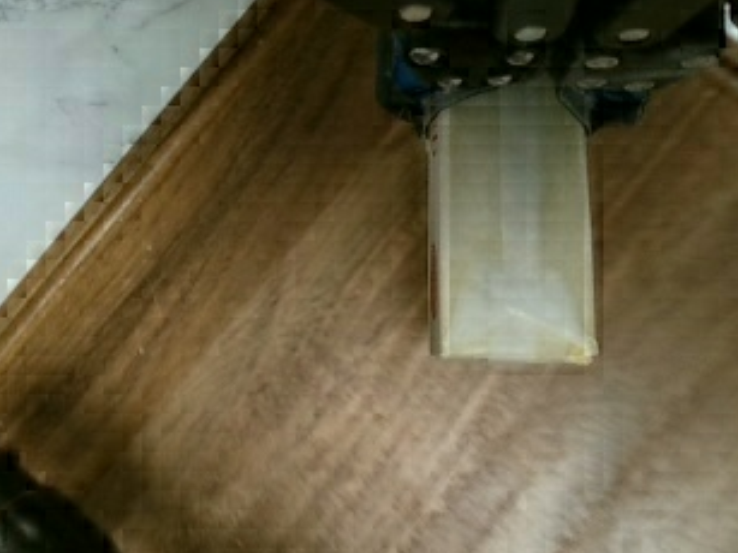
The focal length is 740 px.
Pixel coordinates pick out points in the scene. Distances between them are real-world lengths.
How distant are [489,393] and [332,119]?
10.2 centimetres

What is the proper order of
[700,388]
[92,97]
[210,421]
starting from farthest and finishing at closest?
[92,97] → [210,421] → [700,388]

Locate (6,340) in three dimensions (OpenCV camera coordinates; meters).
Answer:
(-0.123, 0.022, 0.250)

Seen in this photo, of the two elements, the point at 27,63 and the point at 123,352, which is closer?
the point at 123,352

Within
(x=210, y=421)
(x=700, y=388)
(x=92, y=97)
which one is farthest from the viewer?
(x=92, y=97)

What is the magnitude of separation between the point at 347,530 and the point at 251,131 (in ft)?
0.432

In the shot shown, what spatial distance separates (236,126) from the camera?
249 millimetres

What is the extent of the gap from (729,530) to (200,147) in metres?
0.198

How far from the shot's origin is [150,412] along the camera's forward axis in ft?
0.783

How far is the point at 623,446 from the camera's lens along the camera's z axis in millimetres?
215

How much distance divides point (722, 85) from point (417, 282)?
0.361 feet

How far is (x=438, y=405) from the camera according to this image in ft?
0.740

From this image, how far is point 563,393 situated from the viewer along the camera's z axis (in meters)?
0.220

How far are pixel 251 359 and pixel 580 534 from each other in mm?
111

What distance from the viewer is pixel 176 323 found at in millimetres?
242

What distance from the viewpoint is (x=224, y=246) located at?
0.799ft

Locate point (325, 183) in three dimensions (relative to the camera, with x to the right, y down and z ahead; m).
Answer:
(-0.014, -0.030, 0.242)

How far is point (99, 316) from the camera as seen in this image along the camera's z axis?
0.808 ft

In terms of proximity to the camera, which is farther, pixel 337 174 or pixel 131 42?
pixel 131 42

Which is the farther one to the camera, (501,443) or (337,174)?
(337,174)

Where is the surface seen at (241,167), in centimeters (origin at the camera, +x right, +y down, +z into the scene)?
(-4.3, -3.7, 24.7)

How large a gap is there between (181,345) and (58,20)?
13.7 cm

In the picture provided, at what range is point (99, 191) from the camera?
0.829 ft
